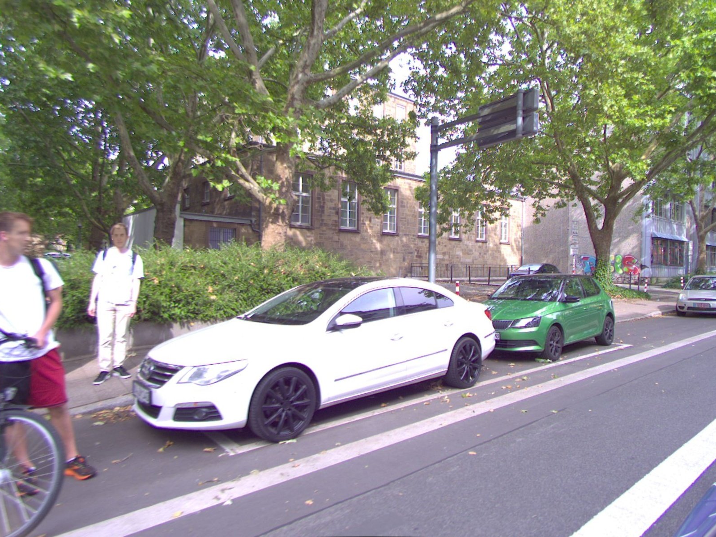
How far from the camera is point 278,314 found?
476 cm

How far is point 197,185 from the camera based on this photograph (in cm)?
3146

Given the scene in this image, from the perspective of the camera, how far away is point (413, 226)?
107 ft

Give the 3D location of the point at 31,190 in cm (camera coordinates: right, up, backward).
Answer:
(-2250, 520, -3125)

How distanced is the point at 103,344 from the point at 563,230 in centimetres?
4000

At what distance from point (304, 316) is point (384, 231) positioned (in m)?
26.3

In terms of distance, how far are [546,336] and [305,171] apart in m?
21.6

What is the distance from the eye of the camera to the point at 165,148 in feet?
26.8

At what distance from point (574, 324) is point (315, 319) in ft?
18.1

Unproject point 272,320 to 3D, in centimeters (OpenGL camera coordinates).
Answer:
(-86, -50, -451)

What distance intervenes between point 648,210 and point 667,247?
392 cm

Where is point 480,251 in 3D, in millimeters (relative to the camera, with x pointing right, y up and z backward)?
(10420, 1422, -37536)

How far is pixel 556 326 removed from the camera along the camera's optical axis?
7.46m

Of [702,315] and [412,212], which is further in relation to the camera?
[412,212]

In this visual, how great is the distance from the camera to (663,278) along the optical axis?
35.1 meters

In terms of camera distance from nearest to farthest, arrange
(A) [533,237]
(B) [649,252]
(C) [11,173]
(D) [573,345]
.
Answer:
(D) [573,345]
(C) [11,173]
(B) [649,252]
(A) [533,237]

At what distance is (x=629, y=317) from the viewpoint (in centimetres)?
1413

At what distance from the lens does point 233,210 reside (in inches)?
1048

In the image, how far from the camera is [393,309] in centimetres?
509

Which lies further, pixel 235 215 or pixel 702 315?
pixel 235 215

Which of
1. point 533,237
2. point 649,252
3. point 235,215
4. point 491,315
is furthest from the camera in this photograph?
point 533,237

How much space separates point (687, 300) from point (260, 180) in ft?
49.1

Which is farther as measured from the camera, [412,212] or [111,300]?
[412,212]
